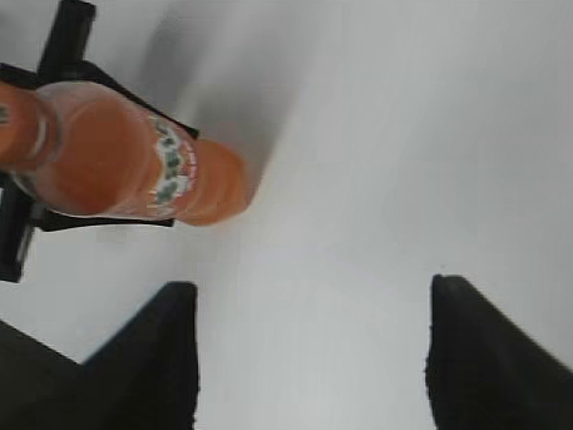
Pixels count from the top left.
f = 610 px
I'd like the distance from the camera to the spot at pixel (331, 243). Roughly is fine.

431 mm

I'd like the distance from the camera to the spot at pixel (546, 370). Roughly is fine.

84 mm

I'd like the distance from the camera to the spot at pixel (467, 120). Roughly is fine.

414 mm

